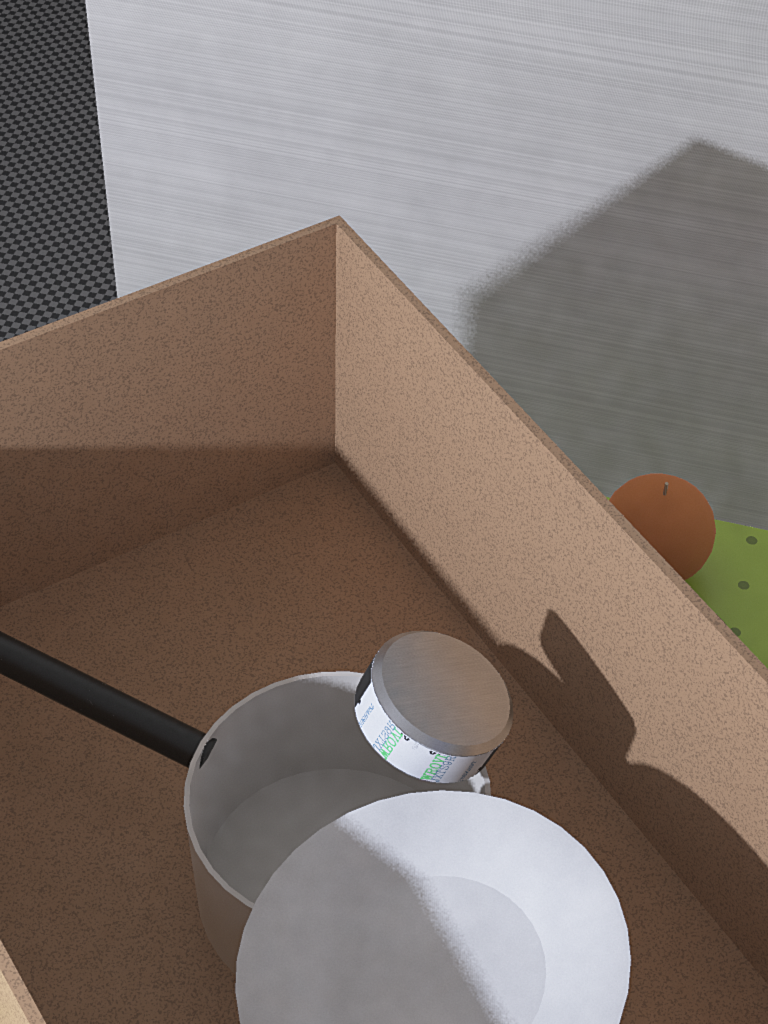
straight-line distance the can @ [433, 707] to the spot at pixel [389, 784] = 147 millimetres
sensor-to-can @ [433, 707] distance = 1027 millimetres
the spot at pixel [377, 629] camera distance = 1245 millimetres
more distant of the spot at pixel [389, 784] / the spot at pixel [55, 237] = the spot at pixel [55, 237]
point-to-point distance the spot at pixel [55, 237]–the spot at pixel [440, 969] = 2199 millimetres
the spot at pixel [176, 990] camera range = 1067 millimetres
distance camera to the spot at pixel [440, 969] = 960 millimetres
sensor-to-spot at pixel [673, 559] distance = 1234 millimetres
